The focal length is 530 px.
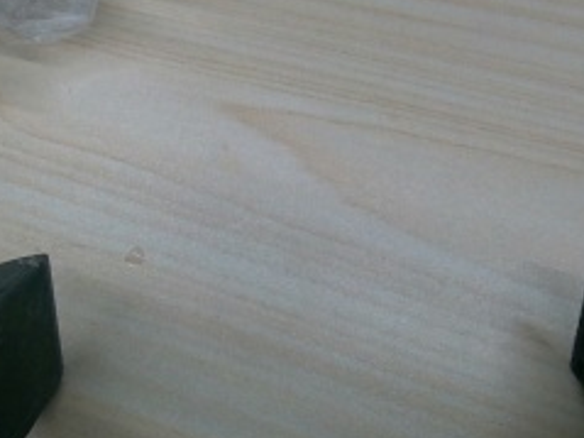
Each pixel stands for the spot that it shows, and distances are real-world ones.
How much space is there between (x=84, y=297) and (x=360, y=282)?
0.054 metres

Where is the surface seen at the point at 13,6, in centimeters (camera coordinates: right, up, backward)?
(-6.6, 5.0, -12.4)

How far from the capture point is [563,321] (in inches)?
4.06

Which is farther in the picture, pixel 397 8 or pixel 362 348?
pixel 397 8

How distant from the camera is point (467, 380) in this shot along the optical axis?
9.7cm

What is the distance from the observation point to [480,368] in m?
0.098

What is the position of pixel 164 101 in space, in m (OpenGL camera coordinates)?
(-0.030, 0.028, -0.125)

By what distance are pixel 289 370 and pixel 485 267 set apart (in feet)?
0.146

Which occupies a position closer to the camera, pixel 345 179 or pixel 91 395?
pixel 91 395

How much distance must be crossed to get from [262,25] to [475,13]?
0.184 feet

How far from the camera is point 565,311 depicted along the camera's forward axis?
104 millimetres

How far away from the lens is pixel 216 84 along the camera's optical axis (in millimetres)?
128

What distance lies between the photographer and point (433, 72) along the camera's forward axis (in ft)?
0.434

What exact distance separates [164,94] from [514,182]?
0.268ft

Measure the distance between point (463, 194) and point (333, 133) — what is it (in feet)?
0.103

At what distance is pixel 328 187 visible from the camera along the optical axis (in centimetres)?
11.5

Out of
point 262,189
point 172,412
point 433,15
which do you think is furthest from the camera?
point 433,15

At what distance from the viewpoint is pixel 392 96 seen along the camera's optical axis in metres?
0.128

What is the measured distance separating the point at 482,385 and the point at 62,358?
0.252ft

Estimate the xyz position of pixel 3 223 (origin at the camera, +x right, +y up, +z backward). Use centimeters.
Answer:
(-6.0, -0.1, -10.8)

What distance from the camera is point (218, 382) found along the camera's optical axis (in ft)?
0.310

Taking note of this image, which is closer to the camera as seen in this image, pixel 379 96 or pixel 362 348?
pixel 362 348

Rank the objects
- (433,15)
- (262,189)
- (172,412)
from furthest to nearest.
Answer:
(433,15) → (262,189) → (172,412)
